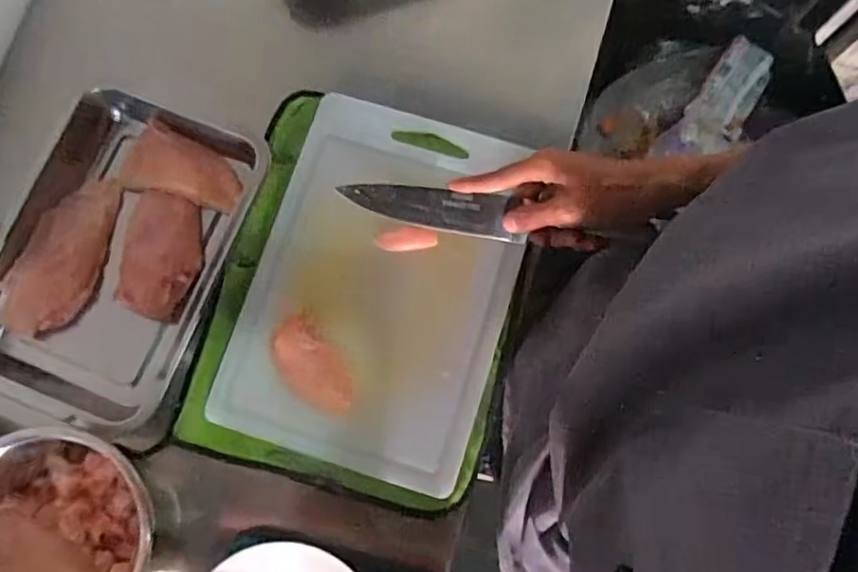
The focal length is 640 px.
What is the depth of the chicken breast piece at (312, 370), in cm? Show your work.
Edges: (277, 326), (350, 409)
Physical span: about 10.1 cm
Apparent span = sqrt((350 - 277)^2 + (409 - 326)^2) = 111 px
Distance = focal length * physical span / apparent span = 640 * 10.1 / 111 = 58.2 cm
